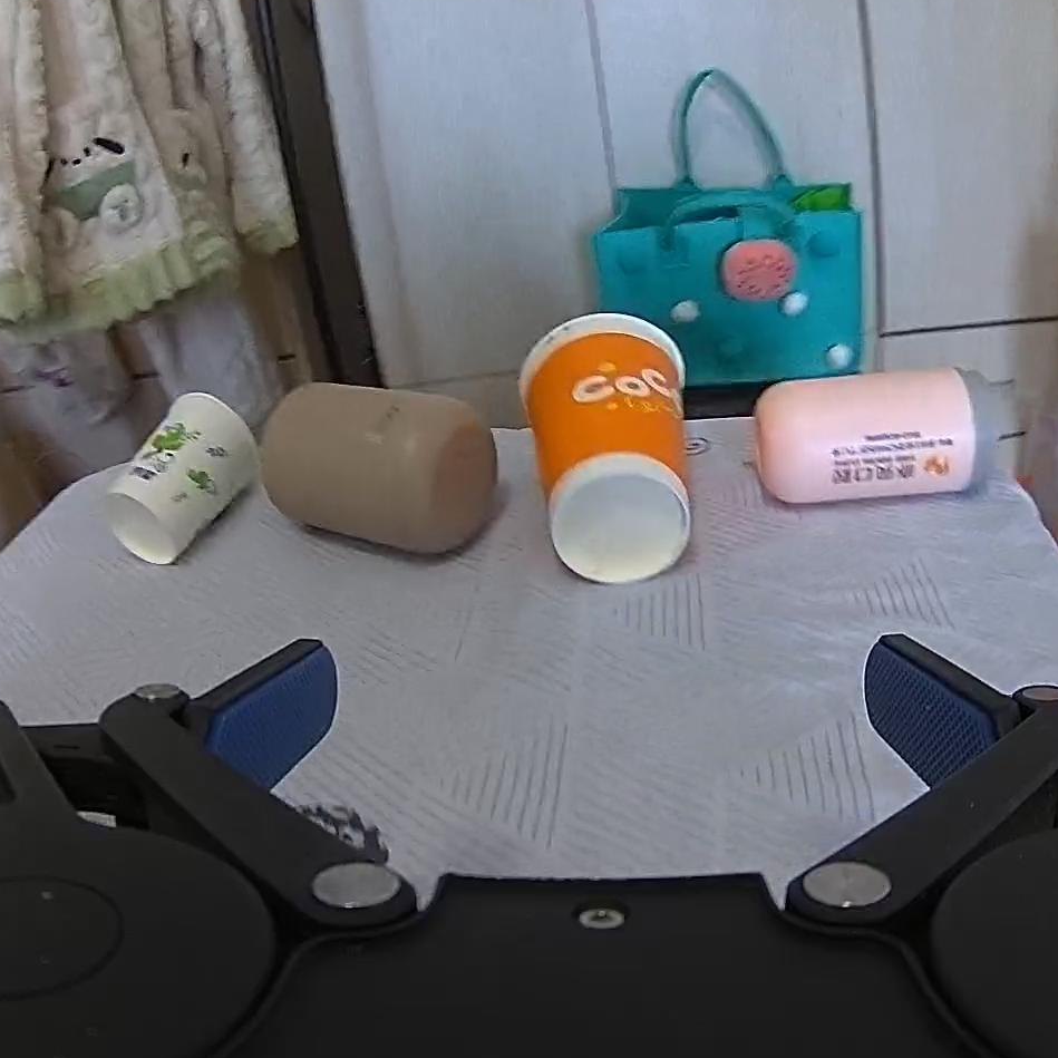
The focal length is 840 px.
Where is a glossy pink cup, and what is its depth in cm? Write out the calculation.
Position in the image: (869, 434)
Edges: (871, 372), (881, 500)
Size in the image = sqrt((881 - 871)^2 + (500 - 372)^2) = 128 px
Physical size ≈ 6.1 cm
Distance = focal length * physical size / size in the image = 840 * 6.1 / 128 = 40.0 cm
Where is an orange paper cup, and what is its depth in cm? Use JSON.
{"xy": [615, 446], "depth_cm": 34.9}
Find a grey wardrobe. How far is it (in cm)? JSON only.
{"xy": [589, 15], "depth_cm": 93.2}
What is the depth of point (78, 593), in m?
0.390
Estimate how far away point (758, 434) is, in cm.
39.6
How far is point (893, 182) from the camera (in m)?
1.024
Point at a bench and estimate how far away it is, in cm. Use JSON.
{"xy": [589, 685], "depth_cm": 30.2}
